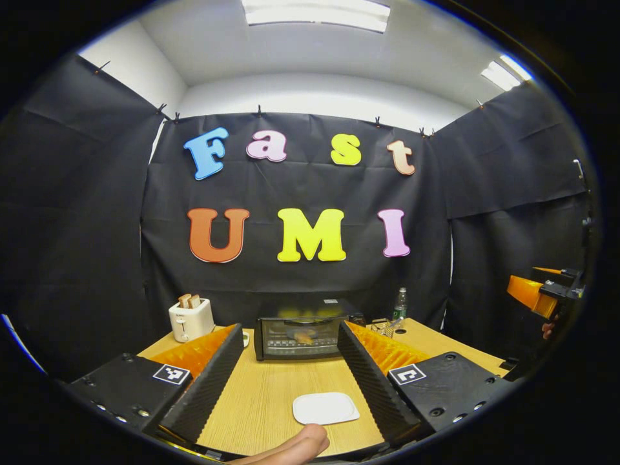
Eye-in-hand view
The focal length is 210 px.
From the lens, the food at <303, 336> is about 53 centimetres away.
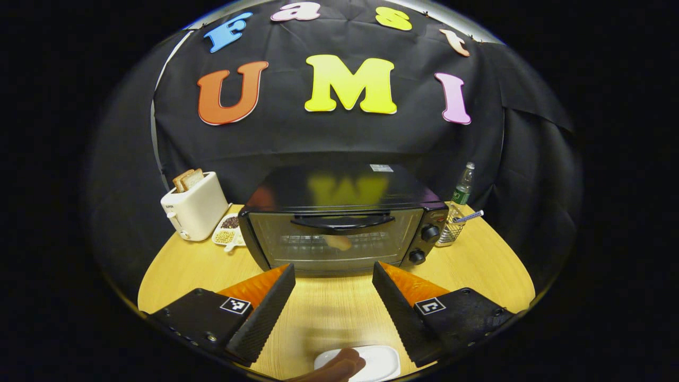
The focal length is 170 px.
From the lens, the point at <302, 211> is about 21 centimetres away.
